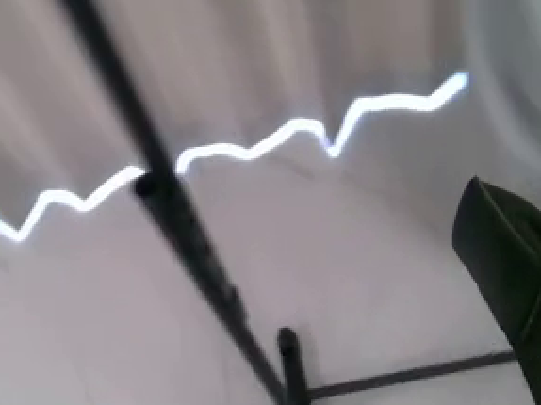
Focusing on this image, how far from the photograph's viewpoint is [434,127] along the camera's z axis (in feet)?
4.617

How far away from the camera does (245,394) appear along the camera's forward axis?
44.94 inches

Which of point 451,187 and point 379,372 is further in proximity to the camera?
point 451,187

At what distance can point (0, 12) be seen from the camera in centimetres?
104.8

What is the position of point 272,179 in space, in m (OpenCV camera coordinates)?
(0.001, -0.050, 1.412)

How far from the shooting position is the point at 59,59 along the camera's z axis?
3.822 ft

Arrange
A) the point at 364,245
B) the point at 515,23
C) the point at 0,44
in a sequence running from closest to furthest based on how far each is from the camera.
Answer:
the point at 515,23, the point at 0,44, the point at 364,245

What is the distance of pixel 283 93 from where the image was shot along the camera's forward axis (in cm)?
139.5

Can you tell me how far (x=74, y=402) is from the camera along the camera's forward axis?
118.8 cm

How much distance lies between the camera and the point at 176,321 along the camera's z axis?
1.255m

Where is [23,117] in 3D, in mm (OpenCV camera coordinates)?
(-524, -181, 1249)

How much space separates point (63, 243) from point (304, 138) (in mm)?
623

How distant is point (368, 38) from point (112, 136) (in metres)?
0.582

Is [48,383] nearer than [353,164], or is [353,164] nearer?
[48,383]

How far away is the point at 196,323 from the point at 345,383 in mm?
317

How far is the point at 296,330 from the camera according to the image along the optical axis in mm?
1203

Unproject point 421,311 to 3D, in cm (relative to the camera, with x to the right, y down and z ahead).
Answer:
(27.3, 20.3, 118.3)

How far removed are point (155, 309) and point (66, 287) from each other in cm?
23.3

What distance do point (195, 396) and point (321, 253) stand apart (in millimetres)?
385

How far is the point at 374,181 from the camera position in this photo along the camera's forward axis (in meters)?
1.358

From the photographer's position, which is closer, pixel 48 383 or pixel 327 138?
pixel 48 383

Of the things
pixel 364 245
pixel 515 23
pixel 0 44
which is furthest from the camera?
pixel 364 245

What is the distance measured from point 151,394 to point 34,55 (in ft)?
2.300
